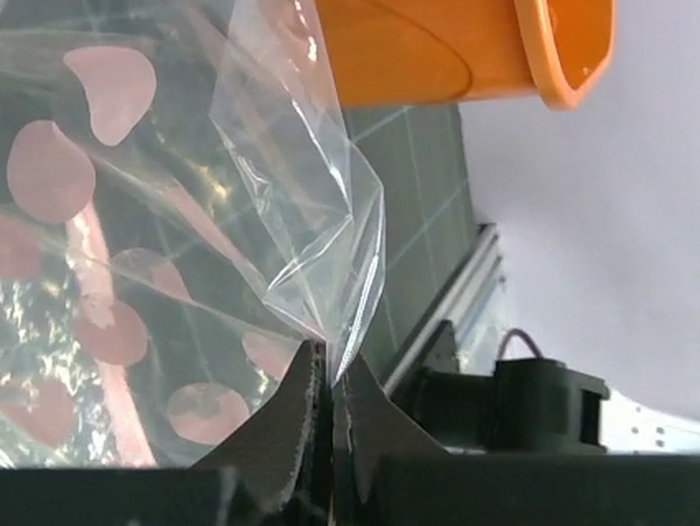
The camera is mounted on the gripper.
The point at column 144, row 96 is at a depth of 28.3 cm.
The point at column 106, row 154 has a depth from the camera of 26.5 cm.
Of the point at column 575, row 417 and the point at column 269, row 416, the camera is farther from the point at column 575, row 417.
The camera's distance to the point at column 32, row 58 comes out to 24.4 cm.
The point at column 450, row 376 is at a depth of 53.9 cm.
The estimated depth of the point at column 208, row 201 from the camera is 30.0 cm.
